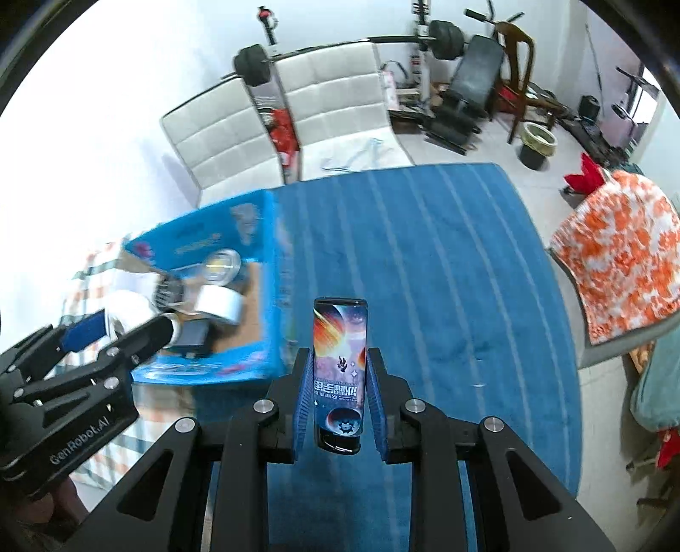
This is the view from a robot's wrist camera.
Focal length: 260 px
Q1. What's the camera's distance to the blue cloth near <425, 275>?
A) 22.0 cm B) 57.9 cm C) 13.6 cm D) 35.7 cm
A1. D

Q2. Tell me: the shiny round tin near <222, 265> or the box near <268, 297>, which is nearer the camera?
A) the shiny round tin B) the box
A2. B

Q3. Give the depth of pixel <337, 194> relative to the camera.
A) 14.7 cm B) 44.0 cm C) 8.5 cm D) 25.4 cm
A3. B

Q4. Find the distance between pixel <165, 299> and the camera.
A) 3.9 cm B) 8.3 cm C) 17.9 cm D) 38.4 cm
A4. D

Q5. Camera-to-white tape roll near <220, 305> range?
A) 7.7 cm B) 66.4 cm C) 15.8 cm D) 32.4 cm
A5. D

